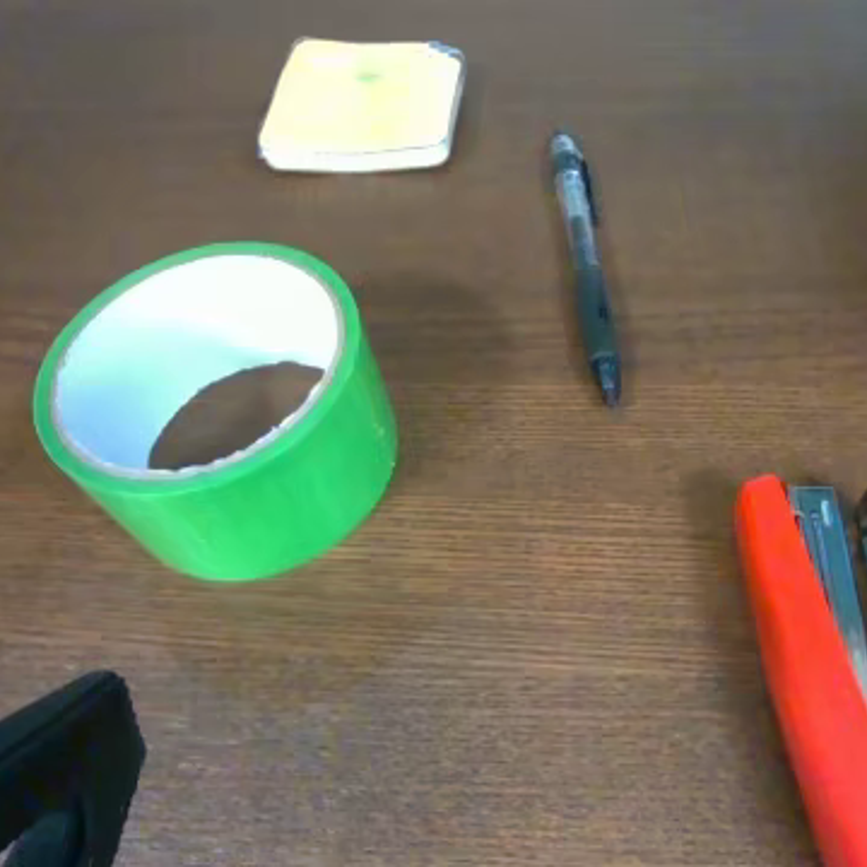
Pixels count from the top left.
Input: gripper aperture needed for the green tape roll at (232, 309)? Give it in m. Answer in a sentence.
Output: To fit around the green tape roll at (232, 309), the fingers should spread 0.080m.
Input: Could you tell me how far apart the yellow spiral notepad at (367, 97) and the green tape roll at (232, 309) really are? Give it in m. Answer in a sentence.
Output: The yellow spiral notepad at (367, 97) and the green tape roll at (232, 309) sit about 0.152m from each other.
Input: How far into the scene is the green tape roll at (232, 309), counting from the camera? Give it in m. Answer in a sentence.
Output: The distance between the camera and the green tape roll at (232, 309) comes out to 0.246m.
